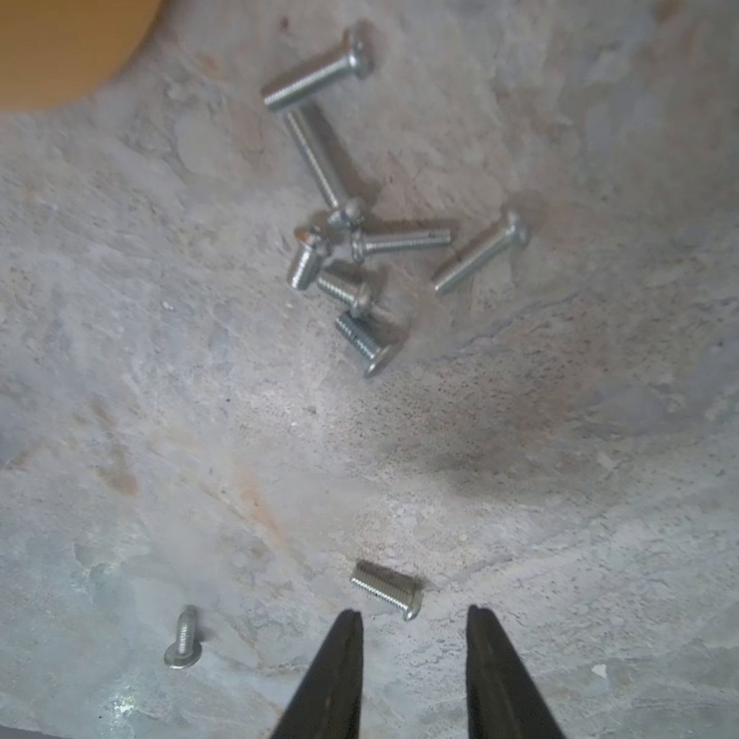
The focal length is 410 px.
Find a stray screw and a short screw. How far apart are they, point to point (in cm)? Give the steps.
Stray screw: at (183, 653), depth ~ 14.6 cm
Short screw: at (401, 593), depth ~ 13.3 cm
Offset across the image ~ 8.1 cm
Depth offset = 14.6 - 13.3 = 1.3 cm
Distance = sqrt(offset across the image**2 + depth offset**2) = sqrt(8.1**2 + 1.3**2) = 8.2 cm
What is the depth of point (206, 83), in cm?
8.9
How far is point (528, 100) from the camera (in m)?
0.087
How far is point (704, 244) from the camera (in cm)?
9.5
